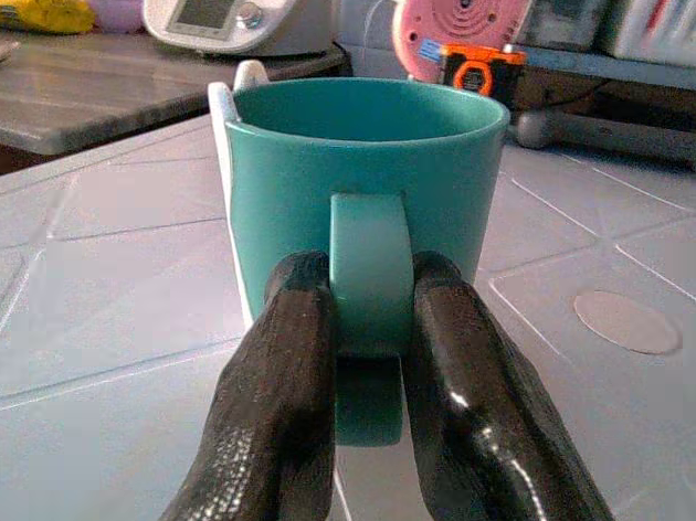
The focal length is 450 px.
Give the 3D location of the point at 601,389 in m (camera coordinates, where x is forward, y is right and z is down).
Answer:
(0.162, 0.093, 0.047)

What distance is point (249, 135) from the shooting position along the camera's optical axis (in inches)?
3.83

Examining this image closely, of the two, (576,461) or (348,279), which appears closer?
(576,461)

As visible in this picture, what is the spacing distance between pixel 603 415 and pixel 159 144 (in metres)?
0.34

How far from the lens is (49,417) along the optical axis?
0.424ft

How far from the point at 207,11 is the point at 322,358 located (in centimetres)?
76.3

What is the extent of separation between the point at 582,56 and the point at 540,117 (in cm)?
12.0

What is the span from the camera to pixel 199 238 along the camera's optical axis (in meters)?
0.22

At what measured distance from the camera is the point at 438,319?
70 millimetres

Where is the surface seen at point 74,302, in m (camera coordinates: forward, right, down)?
(0.172, -0.106, 0.017)

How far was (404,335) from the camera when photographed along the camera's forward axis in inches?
3.05

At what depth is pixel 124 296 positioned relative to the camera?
178 millimetres

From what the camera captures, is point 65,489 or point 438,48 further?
point 438,48

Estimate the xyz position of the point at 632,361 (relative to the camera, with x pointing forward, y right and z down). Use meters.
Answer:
(0.177, 0.114, 0.040)

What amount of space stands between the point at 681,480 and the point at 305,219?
0.14 m

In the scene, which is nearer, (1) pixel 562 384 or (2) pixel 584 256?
(1) pixel 562 384

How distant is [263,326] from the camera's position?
0.07 meters

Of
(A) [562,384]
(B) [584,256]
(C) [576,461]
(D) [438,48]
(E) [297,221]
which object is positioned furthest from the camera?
(D) [438,48]

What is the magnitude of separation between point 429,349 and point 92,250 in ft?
0.62

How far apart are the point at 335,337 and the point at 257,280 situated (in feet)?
0.19

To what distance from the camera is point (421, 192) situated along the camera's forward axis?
0.10 meters

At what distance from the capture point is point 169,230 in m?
0.23

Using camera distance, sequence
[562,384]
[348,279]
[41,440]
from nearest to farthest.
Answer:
[348,279], [41,440], [562,384]
